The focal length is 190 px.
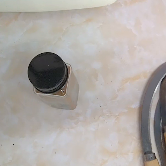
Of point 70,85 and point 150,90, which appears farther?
point 150,90

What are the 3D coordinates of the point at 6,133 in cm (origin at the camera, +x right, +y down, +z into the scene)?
(-11.4, 7.4, 30.3)

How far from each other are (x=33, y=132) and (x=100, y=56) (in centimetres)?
15.9

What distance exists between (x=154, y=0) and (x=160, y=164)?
0.280 meters

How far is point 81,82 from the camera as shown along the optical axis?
318mm

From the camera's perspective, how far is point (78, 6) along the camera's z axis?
1.122 feet

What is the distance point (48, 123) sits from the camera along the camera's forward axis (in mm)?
302

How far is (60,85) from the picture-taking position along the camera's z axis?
215 millimetres

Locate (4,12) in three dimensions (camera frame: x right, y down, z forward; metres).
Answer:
(-0.138, -0.117, 0.372)

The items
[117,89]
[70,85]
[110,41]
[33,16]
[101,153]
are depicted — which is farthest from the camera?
[33,16]

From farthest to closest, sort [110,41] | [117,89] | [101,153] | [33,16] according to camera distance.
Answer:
1. [33,16]
2. [110,41]
3. [117,89]
4. [101,153]

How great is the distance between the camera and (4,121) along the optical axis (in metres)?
0.309

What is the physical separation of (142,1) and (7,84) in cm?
28.2

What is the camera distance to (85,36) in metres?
0.343

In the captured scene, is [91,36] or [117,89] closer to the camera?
[117,89]

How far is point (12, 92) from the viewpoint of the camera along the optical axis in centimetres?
32.3

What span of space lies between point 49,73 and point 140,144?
0.171 metres

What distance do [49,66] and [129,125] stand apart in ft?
0.506

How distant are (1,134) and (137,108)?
0.708ft

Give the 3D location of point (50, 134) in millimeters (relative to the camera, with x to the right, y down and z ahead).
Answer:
(-48, 75, 296)

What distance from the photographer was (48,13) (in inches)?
14.34

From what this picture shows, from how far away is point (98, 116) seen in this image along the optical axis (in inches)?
11.69

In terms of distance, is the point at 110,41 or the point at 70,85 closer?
the point at 70,85
